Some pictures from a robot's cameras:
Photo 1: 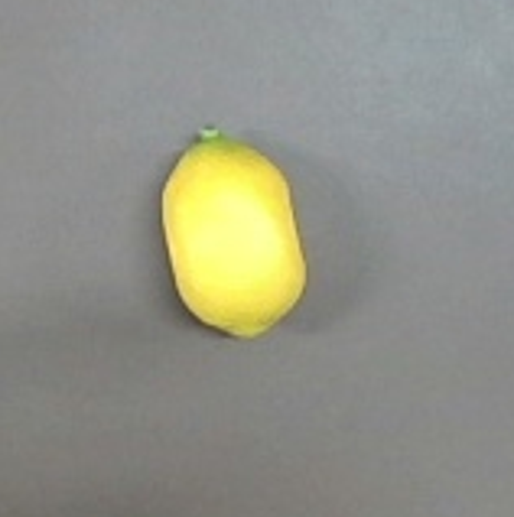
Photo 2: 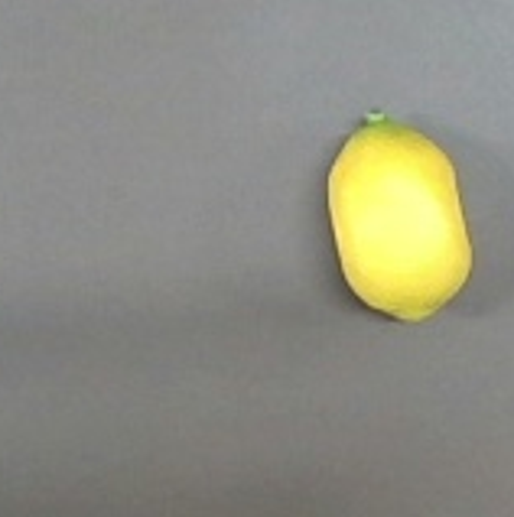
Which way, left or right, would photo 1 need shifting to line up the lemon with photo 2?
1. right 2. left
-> 1
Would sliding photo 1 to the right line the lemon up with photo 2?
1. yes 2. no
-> 1
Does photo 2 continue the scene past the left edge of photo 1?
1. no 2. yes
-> 2
